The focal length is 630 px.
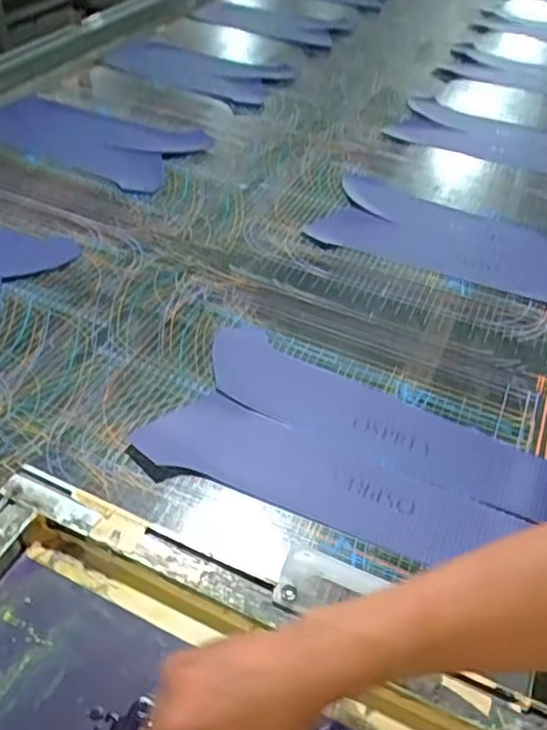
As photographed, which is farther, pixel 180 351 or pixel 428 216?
pixel 428 216

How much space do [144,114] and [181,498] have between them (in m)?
0.854

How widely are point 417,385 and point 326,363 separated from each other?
4.33 inches

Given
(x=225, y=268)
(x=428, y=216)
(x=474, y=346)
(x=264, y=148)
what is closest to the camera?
(x=474, y=346)

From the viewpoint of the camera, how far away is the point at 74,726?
18.52 inches

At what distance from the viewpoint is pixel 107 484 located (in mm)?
628

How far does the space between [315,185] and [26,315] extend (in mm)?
514

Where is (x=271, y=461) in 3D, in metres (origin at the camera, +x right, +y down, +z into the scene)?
(-0.002, 0.100, 0.656)

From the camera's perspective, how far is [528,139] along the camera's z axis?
1115 millimetres

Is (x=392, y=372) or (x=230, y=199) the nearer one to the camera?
(x=392, y=372)

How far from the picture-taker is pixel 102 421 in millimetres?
680

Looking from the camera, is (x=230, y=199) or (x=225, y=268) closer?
(x=225, y=268)

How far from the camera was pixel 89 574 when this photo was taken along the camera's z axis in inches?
21.85

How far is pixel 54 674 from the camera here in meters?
0.496

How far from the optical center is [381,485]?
63.9 centimetres

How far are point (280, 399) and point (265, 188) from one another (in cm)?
45.2

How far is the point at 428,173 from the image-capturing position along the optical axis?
3.503 ft

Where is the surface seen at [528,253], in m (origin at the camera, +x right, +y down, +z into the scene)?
(0.375, -0.163, 0.936)

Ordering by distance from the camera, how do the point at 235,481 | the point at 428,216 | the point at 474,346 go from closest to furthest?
the point at 235,481, the point at 474,346, the point at 428,216

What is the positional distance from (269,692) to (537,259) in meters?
0.765

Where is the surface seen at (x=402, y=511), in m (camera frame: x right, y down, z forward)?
(0.127, 0.144, 0.620)

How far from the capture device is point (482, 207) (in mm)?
1015

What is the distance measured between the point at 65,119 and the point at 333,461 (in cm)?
83.5
